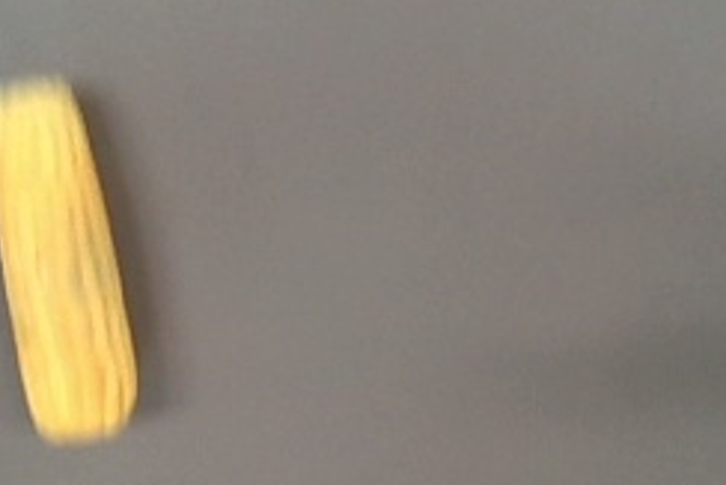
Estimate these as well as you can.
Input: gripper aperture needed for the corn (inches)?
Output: 1.8
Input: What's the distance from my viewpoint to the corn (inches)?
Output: 18.8
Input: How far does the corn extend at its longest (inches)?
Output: 6.2
